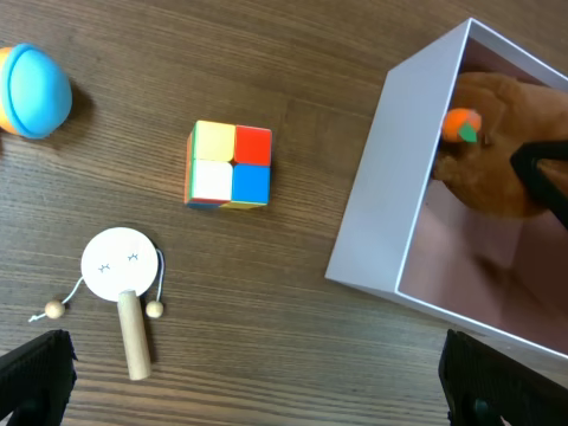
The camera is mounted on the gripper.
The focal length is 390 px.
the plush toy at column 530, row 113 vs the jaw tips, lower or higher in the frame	higher
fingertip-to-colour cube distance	16.8 centimeters
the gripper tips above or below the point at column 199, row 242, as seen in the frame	below
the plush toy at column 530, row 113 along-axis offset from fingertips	16.7 centimeters
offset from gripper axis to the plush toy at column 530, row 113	right 16.7 centimeters, then up 2.5 centimeters
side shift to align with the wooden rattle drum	left 9.4 centimeters
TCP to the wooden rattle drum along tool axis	15.1 centimeters
